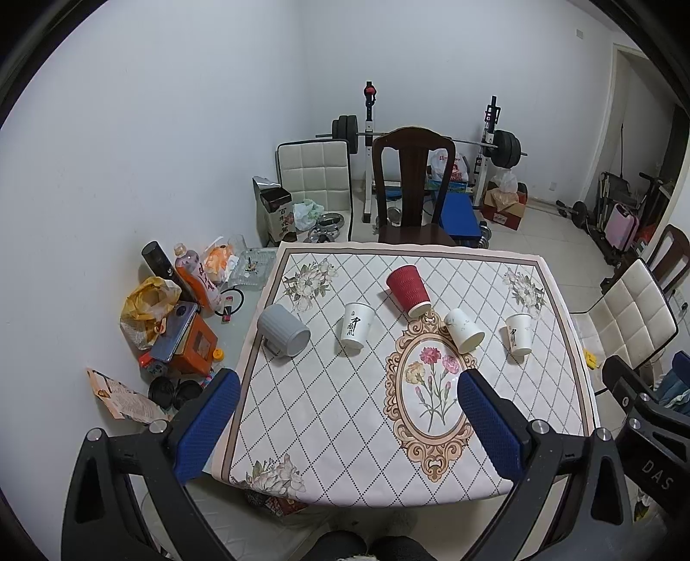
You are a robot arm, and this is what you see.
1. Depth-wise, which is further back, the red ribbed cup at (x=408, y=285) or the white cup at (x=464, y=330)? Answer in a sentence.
Out of the red ribbed cup at (x=408, y=285) and the white cup at (x=464, y=330), the one further from the camera is the red ribbed cup.
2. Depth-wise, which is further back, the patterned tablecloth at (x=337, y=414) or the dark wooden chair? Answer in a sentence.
Out of the patterned tablecloth and the dark wooden chair, the one further from the camera is the dark wooden chair.
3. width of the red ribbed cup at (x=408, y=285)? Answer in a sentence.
A gripper closing on the red ribbed cup at (x=408, y=285) needs an opening of about 2.9 in.
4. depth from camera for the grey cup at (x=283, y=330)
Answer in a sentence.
The depth of the grey cup at (x=283, y=330) is 21.5 in.
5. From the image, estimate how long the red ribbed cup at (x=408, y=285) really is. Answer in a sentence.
At full length, the red ribbed cup at (x=408, y=285) measures close to 5.1 in.
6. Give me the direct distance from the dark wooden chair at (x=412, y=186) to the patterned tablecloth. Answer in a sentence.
Measured in 3D, the distance from the dark wooden chair to the patterned tablecloth is 44.8 in.
